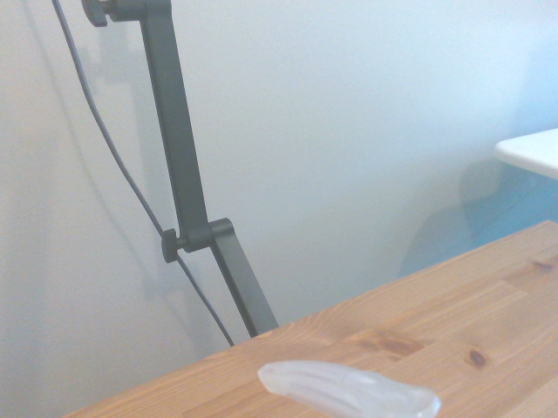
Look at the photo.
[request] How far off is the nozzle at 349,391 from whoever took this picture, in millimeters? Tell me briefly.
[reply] Seen from the camera, the nozzle at 349,391 lies at a depth of 367 mm.
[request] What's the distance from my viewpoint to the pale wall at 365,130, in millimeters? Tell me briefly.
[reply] In this image, the depth of the pale wall at 365,130 is roughly 761 mm.
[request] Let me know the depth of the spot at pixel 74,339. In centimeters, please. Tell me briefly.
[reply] In camera coordinates, the spot at pixel 74,339 has a depth of 62.8 cm.
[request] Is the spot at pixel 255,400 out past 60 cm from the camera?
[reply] No.
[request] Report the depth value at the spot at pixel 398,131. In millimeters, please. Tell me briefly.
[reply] The z-distance from the camera to the spot at pixel 398,131 is 799 mm.
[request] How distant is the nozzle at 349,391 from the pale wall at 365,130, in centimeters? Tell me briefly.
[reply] The pale wall at 365,130 and the nozzle at 349,391 sit about 47.0 cm from each other.
